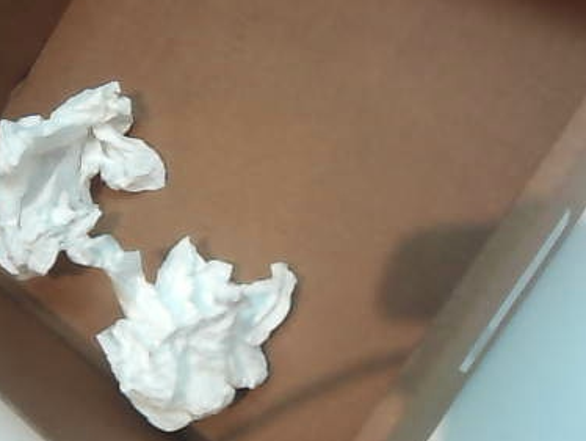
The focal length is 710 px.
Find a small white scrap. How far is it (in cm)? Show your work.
Position in the image: (47, 160)
Opposite edges: (17, 120), (95, 224)
Size in pixels = sqrt((95 - 17)**2 + (224 - 120)**2) = 130 px
Physical size ~ 4.1 cm
Depth = focal length * physical size / size in pixels = 710 * 4.1 / 130 = 22.4 cm
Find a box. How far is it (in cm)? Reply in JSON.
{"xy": [395, 123], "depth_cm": 21.1}
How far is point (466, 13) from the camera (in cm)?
20.8
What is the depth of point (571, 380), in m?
0.19
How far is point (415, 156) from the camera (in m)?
0.21
